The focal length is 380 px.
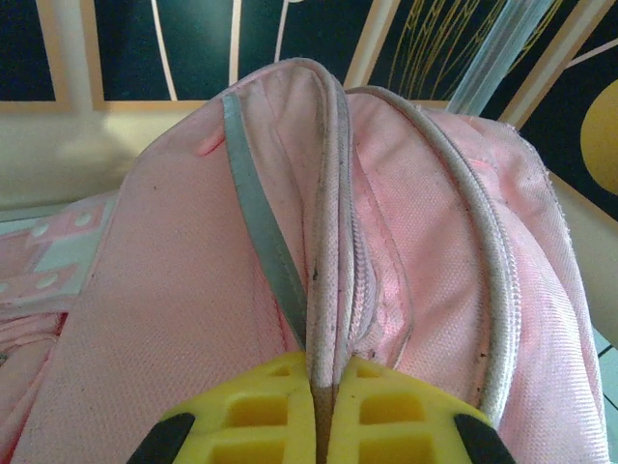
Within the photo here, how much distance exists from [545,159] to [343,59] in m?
0.366

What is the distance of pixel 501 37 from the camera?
0.602m

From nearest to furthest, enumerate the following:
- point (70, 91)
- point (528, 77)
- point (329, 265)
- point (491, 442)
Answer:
point (491, 442)
point (329, 265)
point (70, 91)
point (528, 77)

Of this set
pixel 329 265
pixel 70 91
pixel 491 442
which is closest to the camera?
pixel 491 442

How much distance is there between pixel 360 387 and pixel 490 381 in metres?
0.037

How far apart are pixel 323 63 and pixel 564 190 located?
0.422m

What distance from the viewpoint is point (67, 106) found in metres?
0.382

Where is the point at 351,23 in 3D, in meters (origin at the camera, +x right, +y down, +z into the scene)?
(0.055, -0.263, 0.474)

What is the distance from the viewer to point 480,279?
0.101 meters

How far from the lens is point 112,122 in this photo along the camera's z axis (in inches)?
16.30

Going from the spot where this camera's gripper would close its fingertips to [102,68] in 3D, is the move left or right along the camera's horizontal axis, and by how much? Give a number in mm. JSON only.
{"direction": "left", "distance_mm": 204}

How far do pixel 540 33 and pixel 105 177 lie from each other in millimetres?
661

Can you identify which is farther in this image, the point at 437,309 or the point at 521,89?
the point at 521,89

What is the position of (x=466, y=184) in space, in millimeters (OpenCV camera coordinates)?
(48, -15, 114)

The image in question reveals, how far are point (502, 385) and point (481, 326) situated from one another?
0.014m

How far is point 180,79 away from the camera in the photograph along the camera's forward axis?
42.0cm

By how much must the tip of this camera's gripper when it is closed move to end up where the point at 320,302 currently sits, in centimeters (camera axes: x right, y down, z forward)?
(0.1, -1.9, -0.9)

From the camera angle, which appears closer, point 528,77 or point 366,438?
point 366,438

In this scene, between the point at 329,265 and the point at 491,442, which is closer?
the point at 491,442

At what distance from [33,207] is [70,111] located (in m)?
0.120

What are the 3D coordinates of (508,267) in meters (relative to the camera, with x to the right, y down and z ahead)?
(0.053, 0.009, 0.100)

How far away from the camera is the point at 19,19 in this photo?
0.319 meters

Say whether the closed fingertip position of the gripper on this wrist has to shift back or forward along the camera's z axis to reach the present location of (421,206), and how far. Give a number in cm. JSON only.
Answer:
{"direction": "forward", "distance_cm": 2.5}

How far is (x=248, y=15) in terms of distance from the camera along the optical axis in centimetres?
40.7

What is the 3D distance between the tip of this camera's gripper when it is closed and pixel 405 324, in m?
0.028

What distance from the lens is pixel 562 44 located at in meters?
0.564

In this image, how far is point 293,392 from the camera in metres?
0.071
